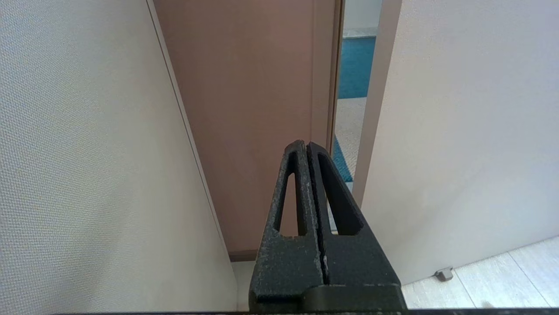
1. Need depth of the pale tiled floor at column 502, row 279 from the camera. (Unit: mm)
843
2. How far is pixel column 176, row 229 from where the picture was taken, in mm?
475
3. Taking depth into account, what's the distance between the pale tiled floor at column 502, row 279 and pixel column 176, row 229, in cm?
93.6
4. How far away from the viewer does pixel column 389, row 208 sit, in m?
0.679
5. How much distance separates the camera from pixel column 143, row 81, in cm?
41.8
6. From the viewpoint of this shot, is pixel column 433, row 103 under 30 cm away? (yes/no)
No
